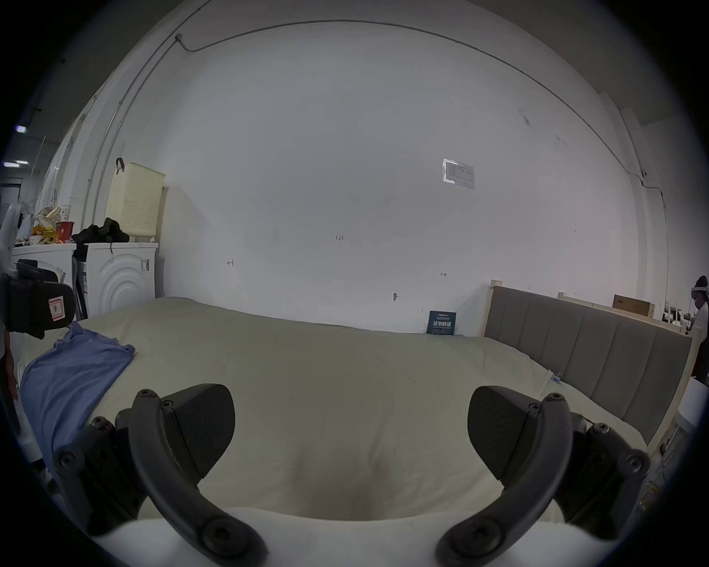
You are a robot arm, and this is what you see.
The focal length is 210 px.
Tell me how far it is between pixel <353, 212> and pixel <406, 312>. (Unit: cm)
Just about 61.6 cm.
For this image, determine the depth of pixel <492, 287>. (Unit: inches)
That's 42.6 in.
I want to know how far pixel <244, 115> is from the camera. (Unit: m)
That's 0.993 m.
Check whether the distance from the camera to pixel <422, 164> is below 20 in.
no
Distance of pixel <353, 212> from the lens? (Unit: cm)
About 108.4 cm from the camera.
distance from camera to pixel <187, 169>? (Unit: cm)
It's roughly 102.0 cm from the lens.
